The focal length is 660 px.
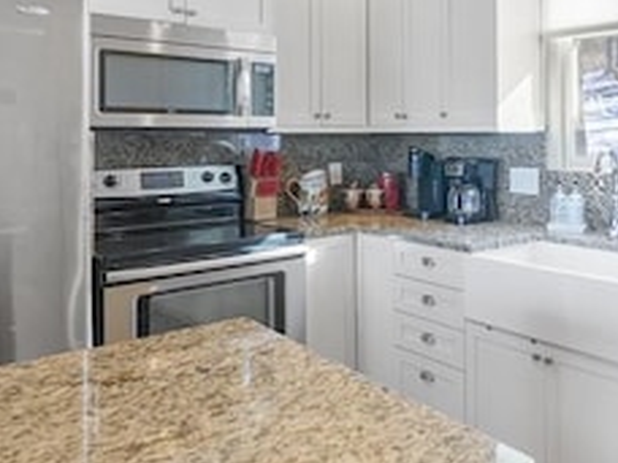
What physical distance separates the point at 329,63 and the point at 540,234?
4.52 ft

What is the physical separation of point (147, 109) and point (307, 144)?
1.02 m

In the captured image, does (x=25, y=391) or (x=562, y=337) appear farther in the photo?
(x=562, y=337)

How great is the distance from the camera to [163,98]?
2748 mm

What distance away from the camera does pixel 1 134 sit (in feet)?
7.13

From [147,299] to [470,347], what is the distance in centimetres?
114

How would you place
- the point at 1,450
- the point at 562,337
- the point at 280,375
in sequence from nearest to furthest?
1. the point at 1,450
2. the point at 280,375
3. the point at 562,337

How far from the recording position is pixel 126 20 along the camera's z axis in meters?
2.60

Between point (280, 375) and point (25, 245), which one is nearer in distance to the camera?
point (280, 375)

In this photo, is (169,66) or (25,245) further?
(169,66)

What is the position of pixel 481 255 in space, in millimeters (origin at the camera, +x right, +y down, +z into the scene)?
(648, 89, 2404)

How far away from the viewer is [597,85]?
2.55 metres

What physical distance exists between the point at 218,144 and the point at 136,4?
782 mm

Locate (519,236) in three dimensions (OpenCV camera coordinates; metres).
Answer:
(0.83, 0.02, 2.51)

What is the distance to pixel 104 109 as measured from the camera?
2631mm

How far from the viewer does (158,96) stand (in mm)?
2735

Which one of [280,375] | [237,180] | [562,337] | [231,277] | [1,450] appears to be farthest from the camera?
[237,180]

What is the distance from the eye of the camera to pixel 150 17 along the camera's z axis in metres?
2.72

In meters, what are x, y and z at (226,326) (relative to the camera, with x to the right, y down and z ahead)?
(-0.15, 0.19, 1.54)

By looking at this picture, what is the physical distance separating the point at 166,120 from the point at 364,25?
46.3 inches

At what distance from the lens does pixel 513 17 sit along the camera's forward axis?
260 centimetres

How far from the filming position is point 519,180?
9.56ft

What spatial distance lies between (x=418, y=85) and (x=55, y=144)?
1.55 m
